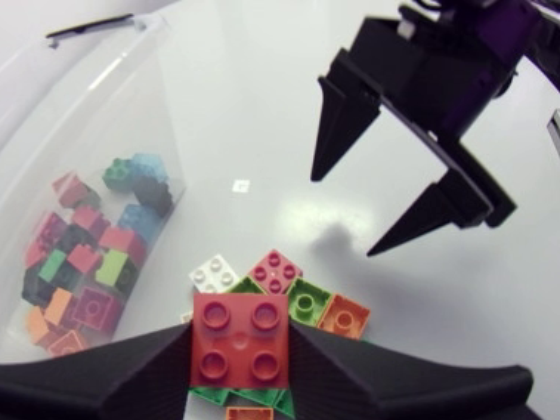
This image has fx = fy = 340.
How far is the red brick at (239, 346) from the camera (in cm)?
10.6
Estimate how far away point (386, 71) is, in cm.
14.5
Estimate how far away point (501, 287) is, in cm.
23.4
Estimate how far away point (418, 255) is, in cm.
26.6
